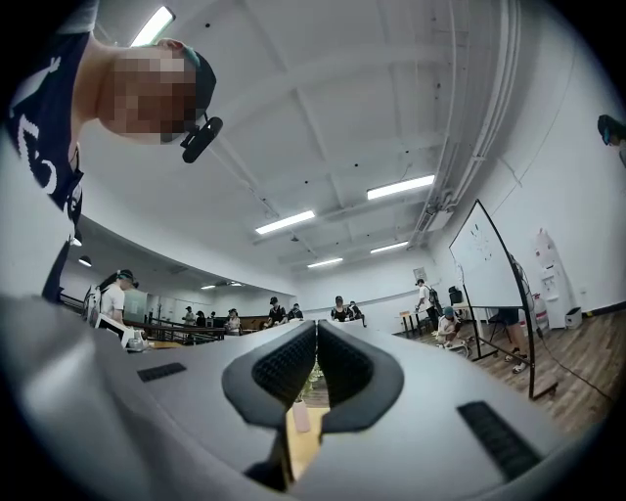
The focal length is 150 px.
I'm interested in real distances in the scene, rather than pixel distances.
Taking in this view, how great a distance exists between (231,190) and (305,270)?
14.617 ft

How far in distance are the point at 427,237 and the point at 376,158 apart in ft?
13.11

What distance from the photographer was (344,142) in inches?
90.17

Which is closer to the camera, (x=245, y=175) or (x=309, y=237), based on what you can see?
(x=245, y=175)

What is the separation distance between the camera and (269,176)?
9.026ft

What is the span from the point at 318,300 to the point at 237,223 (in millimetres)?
4131

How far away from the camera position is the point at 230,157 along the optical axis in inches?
88.23

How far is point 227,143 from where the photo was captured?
201.3 centimetres

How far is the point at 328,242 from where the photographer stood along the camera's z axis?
5000 mm

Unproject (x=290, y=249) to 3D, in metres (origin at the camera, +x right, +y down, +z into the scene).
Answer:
(-0.946, 0.014, 5.148)

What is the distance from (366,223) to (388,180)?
4.846ft

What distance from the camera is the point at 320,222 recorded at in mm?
3776

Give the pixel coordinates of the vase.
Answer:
(300, 416)

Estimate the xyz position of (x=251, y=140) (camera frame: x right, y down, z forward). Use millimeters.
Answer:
(-1112, -1850, 2084)

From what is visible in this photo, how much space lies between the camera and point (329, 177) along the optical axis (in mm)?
2931

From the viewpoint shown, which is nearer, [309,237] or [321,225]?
[321,225]

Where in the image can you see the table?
(298, 451)

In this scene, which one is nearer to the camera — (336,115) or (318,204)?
(336,115)

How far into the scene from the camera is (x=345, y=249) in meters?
5.03
